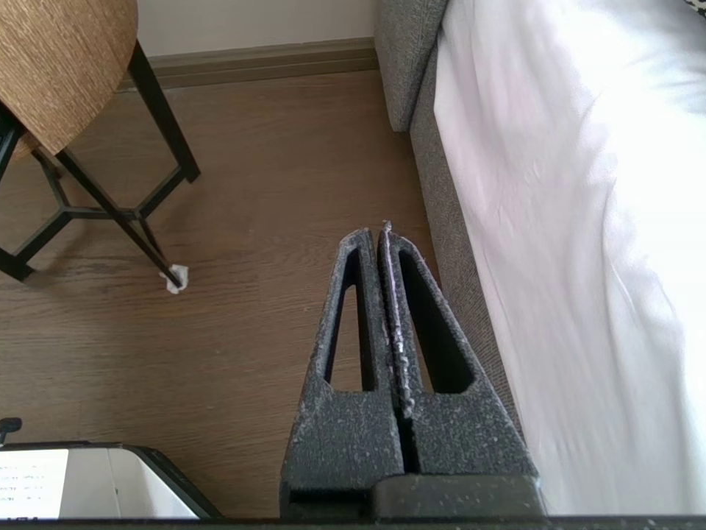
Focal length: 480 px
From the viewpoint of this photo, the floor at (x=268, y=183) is 964 mm away.
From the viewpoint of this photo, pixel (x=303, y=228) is 928 mm away.
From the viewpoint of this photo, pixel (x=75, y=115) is 430 mm away.
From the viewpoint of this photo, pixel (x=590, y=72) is 332 mm away.
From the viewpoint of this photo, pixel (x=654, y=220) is 294 mm away.
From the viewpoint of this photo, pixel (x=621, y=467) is 338 mm away.
